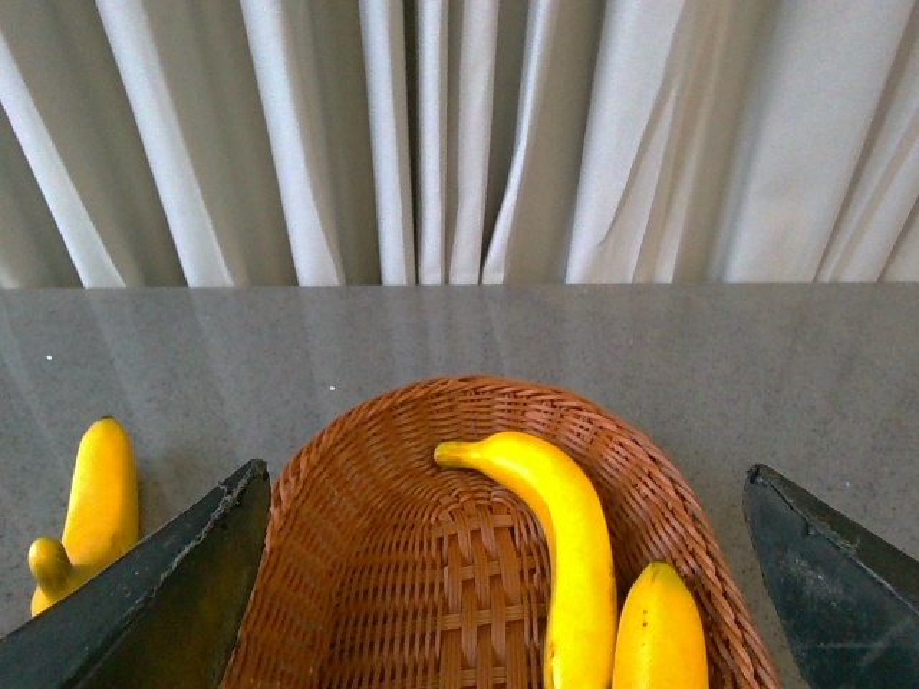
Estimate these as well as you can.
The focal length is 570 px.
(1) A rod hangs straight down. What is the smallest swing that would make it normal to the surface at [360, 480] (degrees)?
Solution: 64 degrees
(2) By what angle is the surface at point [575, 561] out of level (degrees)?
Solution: 16 degrees
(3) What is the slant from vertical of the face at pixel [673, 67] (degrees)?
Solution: 5 degrees
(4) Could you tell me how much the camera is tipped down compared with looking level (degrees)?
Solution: 33 degrees
